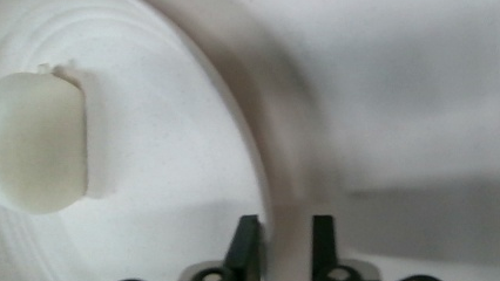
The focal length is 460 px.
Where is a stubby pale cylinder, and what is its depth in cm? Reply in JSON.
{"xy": [28, 142], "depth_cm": 18.9}
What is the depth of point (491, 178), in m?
0.143
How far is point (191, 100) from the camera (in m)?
0.186
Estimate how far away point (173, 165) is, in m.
0.197
